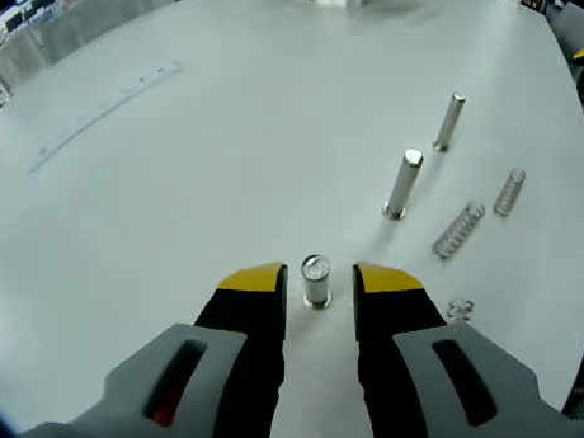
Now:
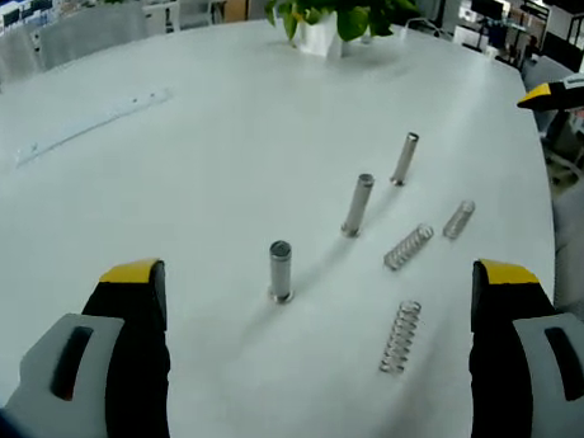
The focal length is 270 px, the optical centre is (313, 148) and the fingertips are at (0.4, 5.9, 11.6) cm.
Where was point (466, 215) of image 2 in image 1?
[517, 186]
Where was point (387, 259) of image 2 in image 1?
[436, 247]
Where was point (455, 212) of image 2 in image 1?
[505, 184]
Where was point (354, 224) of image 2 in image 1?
[398, 206]
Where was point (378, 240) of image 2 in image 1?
[425, 222]
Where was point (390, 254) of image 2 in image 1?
[439, 241]
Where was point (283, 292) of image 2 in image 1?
[320, 298]
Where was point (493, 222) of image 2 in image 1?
[542, 190]
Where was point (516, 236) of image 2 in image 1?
[565, 209]
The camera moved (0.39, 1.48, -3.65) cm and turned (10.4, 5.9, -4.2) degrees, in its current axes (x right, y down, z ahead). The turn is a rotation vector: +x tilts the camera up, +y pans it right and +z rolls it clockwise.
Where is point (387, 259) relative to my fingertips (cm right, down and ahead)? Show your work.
Match in image 1: (436, 247)
Lens distortion: large, but it mostly cancels out here
With the camera's turn undone = (436, 247) rotated by (-10.4, -5.9, 4.2) degrees = (404, 310)
Disparity in y = 310 − 259 = 51 px
Pixels from centre = 310 − 148 = 162 px
Depth = (focal length × move down − pixels from centre × move ahead) / disparity = (270 × 1.48 − 162 × (-3.65)) / 51 = (399.6 − (-591.3)) / 51 = 990.9 / 51 = 19.4 cm
Right of the camera ≈ 5.9 cm
Down from the camera ≈ 8.8 cm
Offset = (right, down, depth) − fingertips = (5.9, 8.8, 19.4) − (0.4, 5.9, 11.6) = (5.5, 2.9, 7.8) cm
Would closing now pinch that exact spot? no
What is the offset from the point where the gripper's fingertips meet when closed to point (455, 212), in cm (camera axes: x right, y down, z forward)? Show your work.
Match in image 1: (505, 184)
Lens distortion: large, but it mostly cancels out here
With the camera's turn undone = (505, 184) rotated by (-10.4, -5.9, 4.2) degrees = (468, 245)
Disparity in y = 245 − 212 = 33 px
Pixels from centre = 245 − 148 = 97 px
Depth = (focal length × move down − pixels from centre × move ahead) / disparity = (270 × 1.48 − 97 × (-3.65)) / 33 = (399.6 − (-354.05)) / 33 = 753.65 / 33 = 22.8 cm
Right of the camera ≈ 13.6 cm
Down from the camera ≈ 6.2 cm
Offset = (right, down, depth) − fingertips = (13.6, 6.2, 22.8) − (0.4, 5.9, 11.6) = (13.2, 0.3, 11.2) cm
Would closing now pinch that exact spot? no
